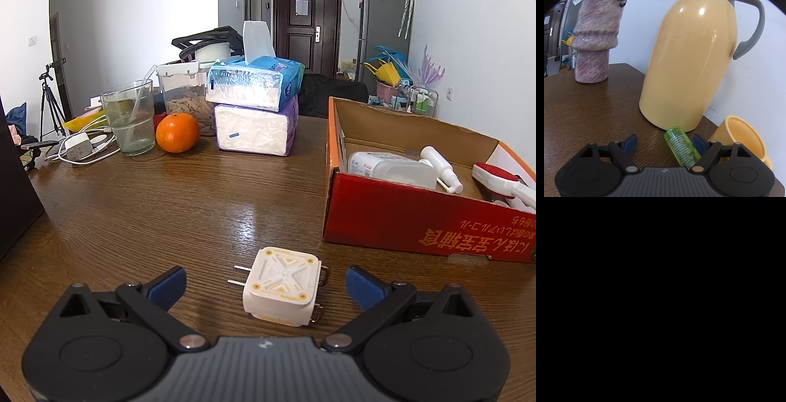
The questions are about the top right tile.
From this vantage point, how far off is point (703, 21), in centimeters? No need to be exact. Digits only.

10

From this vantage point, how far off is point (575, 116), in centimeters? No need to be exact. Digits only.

16

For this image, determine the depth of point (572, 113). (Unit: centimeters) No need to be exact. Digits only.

16

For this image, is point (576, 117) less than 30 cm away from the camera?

Yep

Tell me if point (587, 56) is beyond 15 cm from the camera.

Yep

